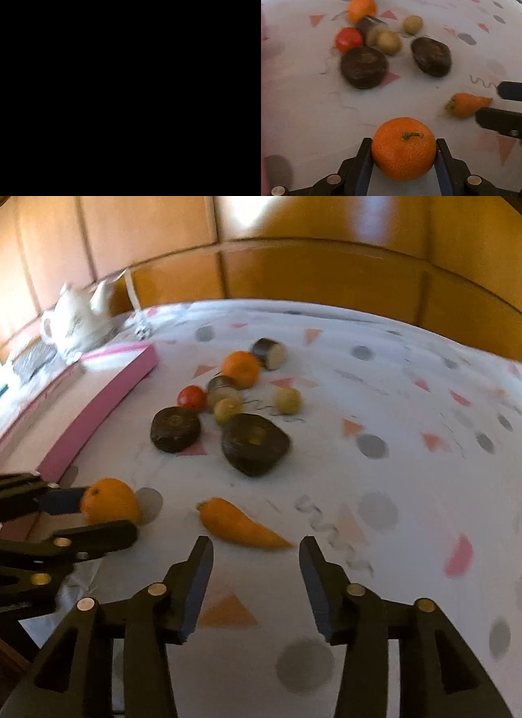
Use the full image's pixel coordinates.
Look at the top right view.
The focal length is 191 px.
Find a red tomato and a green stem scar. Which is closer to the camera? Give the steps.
Red tomato: pixel (349, 38), depth ≈ 17.9 cm
Green stem scar: pixel (406, 135), depth ≈ 9.9 cm
Comparison: 9.9 < 17.9
Answer: green stem scar
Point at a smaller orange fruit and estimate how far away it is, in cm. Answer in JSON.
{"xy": [361, 8], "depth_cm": 20.8}
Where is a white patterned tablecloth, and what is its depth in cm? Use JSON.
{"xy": [467, 32], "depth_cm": 27.2}
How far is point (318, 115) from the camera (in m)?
0.140
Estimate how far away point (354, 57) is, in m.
0.160
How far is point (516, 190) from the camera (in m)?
0.127
